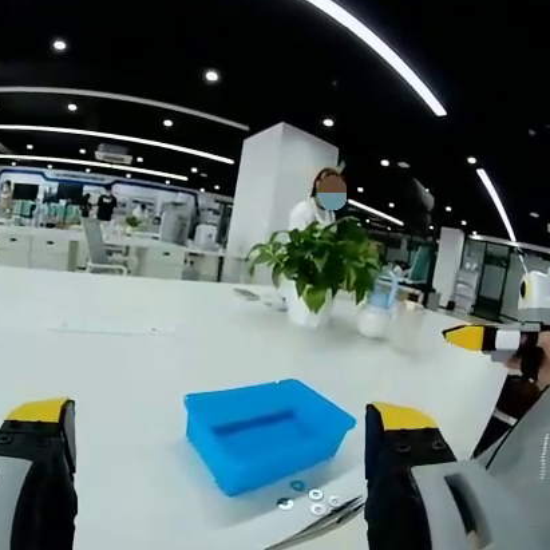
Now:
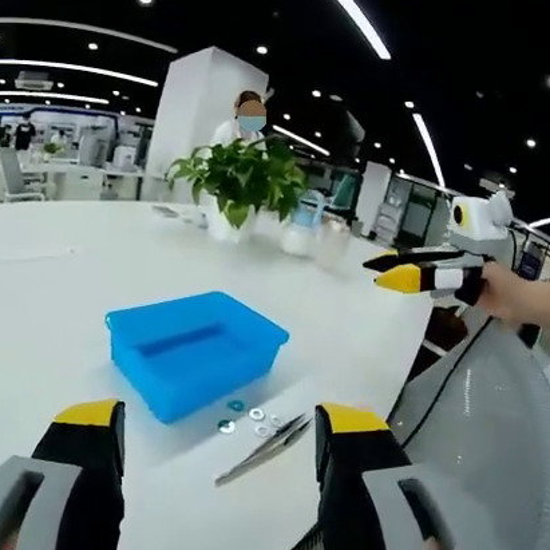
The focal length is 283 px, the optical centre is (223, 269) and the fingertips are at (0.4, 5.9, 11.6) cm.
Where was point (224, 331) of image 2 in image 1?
[294, 416]
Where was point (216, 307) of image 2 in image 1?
[289, 394]
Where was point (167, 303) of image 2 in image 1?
[244, 388]
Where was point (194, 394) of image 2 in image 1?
[260, 472]
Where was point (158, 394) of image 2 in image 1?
[227, 470]
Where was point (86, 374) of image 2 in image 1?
[160, 448]
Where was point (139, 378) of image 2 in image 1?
[211, 455]
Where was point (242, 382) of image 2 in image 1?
[307, 464]
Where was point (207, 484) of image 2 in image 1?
out of view
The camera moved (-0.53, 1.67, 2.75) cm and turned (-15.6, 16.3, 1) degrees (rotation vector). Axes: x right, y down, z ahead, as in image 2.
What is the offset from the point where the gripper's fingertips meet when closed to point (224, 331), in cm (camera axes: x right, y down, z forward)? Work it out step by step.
Match in image 1: (294, 416)
Lens distortion: too large to triangulate
Depth ≈ 37.6 cm
Right of the camera ≈ 0.1 cm
Down from the camera ≈ 8.4 cm
From the fingertips = (right, down, depth) − fingertips = (0.1, 8.4, 37.6) − (0.4, 5.9, 11.6) = (-0.3, 2.5, 26.0) cm
Between the fingers? no
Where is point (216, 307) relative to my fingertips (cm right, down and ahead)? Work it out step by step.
Match in image 1: (289, 394)
Lens distortion: too large to triangulate
Depth ≈ 37.8 cm
Right of the camera = (x − centre x) × depth / focal length = (216 − 223) × 37.8 / 283 = -0.9 cm
Down from the camera = (y − centre y) × depth / focal length = (307 − 269) × 37.8 / 283 = 5.1 cm
From the fingertips = (right, down, depth) − fingertips = (-0.9, 5.1, 37.8) − (0.4, 5.9, 11.6) = (-1.3, -0.8, 26.2) cm
Between the fingers? no
